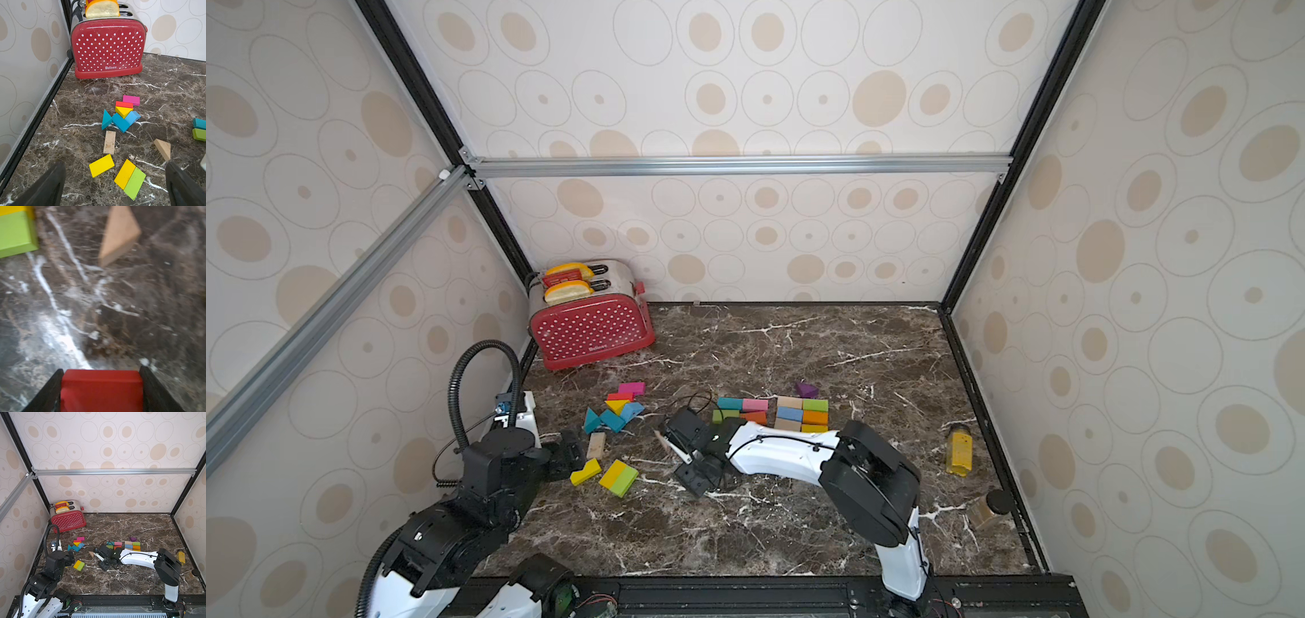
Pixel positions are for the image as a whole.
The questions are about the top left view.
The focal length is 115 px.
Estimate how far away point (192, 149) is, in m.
0.34
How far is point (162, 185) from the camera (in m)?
0.29
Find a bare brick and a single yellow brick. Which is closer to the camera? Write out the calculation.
Bare brick: at (109, 142), depth ≈ 32.9 cm
Single yellow brick: at (101, 165), depth ≈ 29.7 cm
Depths: 29.7 < 32.9
Closer to the camera: single yellow brick
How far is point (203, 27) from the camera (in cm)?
50.1
